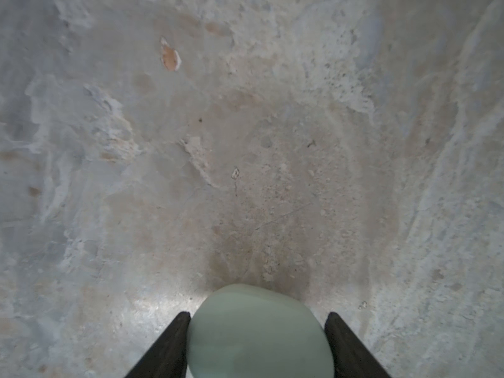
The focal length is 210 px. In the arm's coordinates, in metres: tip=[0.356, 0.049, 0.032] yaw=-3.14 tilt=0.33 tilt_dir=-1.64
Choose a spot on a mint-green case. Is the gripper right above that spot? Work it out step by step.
Mint-green case: at (258, 333)
Where the gripper would land: (256, 321)
Offset right in the picture ≈ 0.000 m
Offset up in the picture ≈ 0.008 m, ignoring height (the point only appears below the landing spot because of the viewpoint)
Picture right, in the arm's axes = (cos(yaw), sin(yaw)) = (cos(-3.14), sin(-3.14)) = (-1.000, -0.002)
Picture up, in the arm's axes = (-sin(yaw), cos(yaw)) = (0.002, -1.000)
Move = offset right × picture right + offset up × picture up = 0.000 × (-1.000, -0.002) + 0.008 × (0.002, -1.000) = (0.000, -0.008) m
Target = tip + move = (0.356, 0.049) + (0.000, -0.008) = (0.356, 0.041) m
Distance to move = √(0.000² + (-0.008)²) = 0.008 m
Lined up (within 0.02 m)? 0.008 < 0.02, so yes
